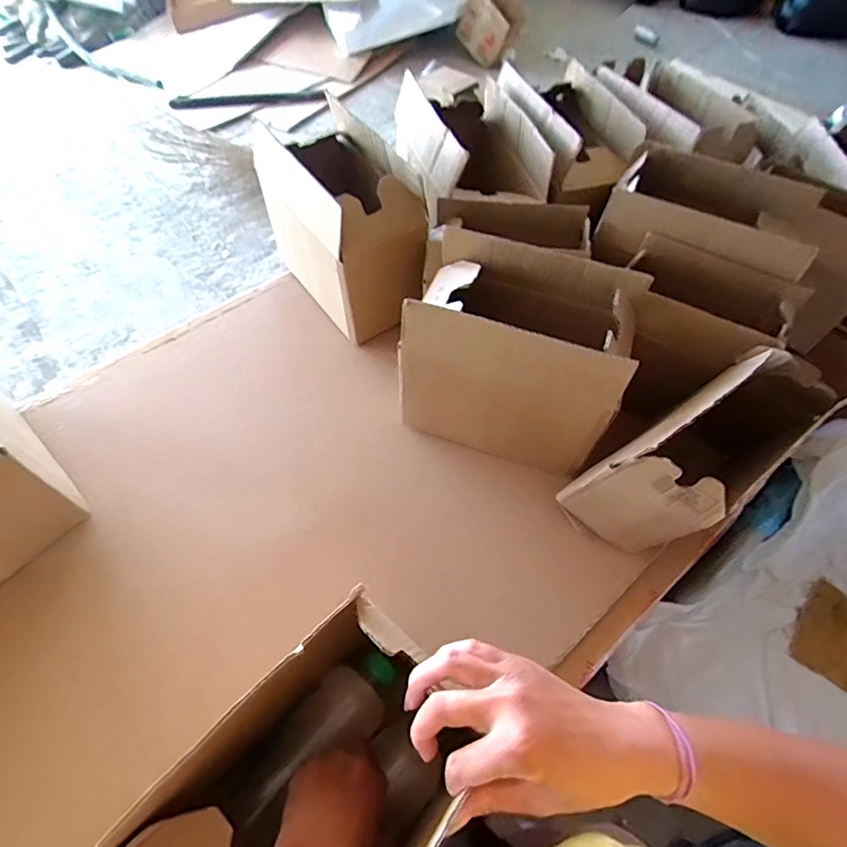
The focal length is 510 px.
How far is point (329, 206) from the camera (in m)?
0.644
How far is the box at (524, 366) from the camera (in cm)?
58.5
